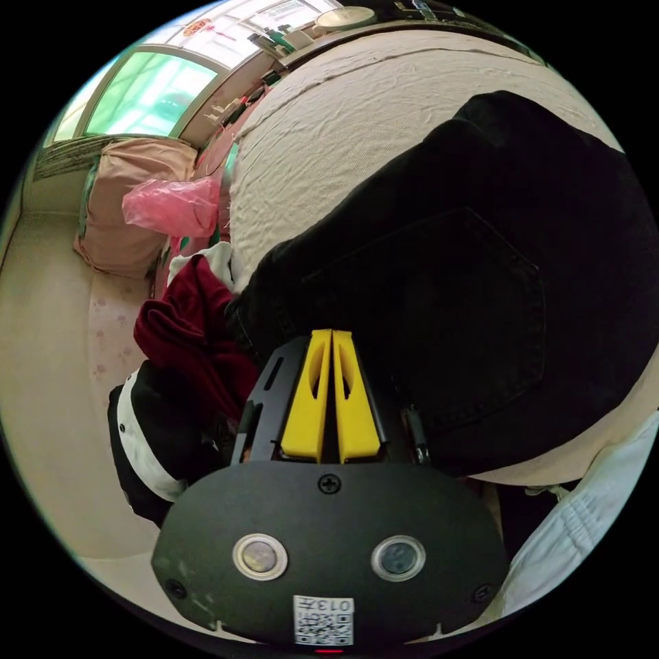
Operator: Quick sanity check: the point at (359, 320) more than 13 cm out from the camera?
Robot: yep
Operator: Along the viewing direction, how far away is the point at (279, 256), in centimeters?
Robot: about 18.5 cm
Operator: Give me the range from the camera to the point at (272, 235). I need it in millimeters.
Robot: about 289 mm
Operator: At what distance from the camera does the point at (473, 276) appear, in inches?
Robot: about 5.1 in
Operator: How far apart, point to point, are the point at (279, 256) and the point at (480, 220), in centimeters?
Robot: about 19.6 cm
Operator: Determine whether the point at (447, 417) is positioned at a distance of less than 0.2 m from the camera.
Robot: yep
